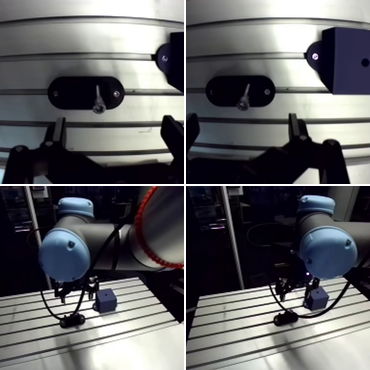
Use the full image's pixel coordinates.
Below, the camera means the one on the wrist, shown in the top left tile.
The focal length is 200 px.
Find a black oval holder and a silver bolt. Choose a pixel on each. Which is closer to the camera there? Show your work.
Black oval holder: at (68, 93), depth ≈ 25.7 cm
Silver bolt: at (98, 100), depth ≈ 23.3 cm
Compare the depths: 23.3 < 25.7
Answer: silver bolt
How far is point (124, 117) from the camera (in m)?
0.286
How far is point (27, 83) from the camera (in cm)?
27.6
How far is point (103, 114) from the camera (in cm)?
28.6
